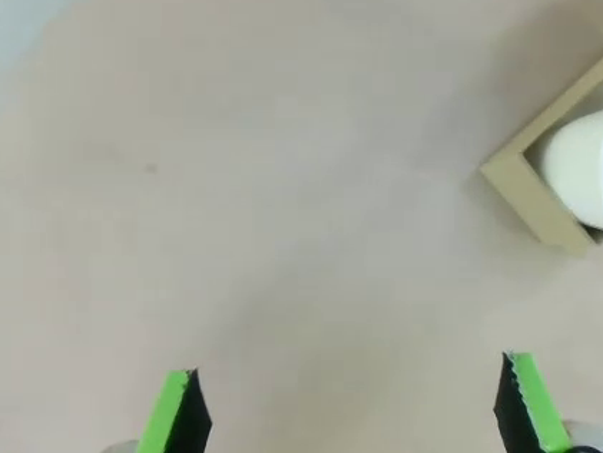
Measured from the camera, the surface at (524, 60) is 391 millimeters away.
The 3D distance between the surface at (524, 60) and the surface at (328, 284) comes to 247 millimeters.
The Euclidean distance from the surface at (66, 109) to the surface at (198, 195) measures 145 millimeters.
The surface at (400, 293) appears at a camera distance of 395 millimeters.
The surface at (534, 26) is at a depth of 390 millimeters.
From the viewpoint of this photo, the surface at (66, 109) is 412 millimeters away.
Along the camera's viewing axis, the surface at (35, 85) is 413 millimeters out.
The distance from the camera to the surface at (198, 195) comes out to 405 millimeters.
